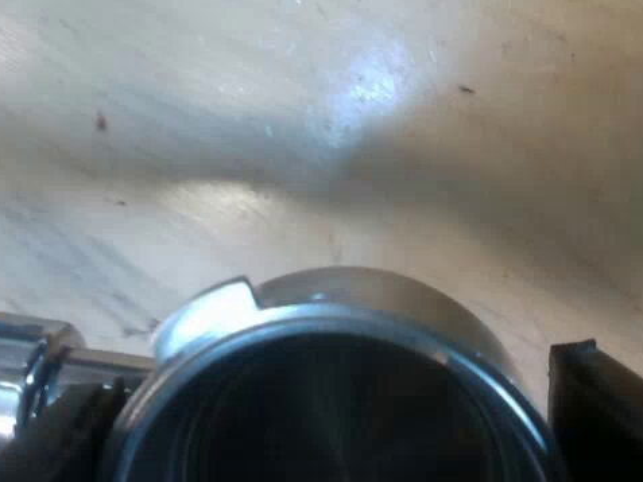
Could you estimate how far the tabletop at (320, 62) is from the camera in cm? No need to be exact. That's 22 cm.
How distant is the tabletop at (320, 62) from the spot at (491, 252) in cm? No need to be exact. About 7 cm, straight-line.
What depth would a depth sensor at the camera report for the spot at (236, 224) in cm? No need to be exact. 24 cm, roughly.
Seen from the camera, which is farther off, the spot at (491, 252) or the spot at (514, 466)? Probably the spot at (491, 252).
